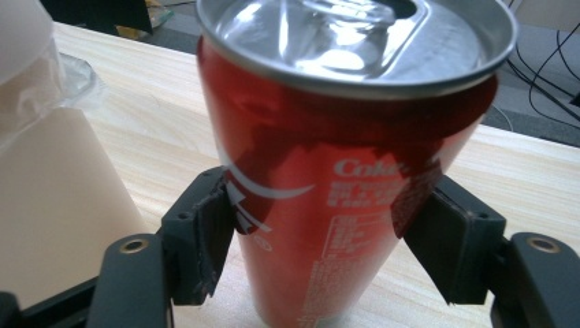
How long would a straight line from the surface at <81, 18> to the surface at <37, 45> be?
About 157.0 centimetres

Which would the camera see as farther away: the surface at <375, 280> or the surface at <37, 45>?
The surface at <375, 280>

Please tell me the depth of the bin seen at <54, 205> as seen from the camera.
About 8.0 centimetres

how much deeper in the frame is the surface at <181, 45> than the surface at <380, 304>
About 132.5 centimetres

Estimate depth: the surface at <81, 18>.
About 125.6 centimetres

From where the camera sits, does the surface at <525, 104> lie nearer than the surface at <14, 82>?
Nope

